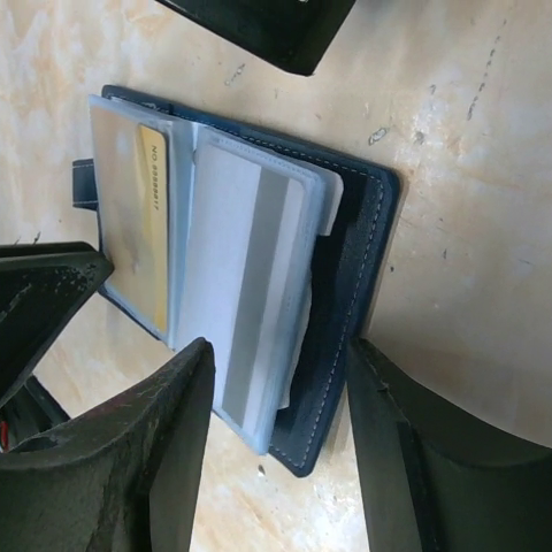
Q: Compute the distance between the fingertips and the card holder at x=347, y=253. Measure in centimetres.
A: The distance separating the card holder at x=347, y=253 from the fingertips is 3.4 centimetres.
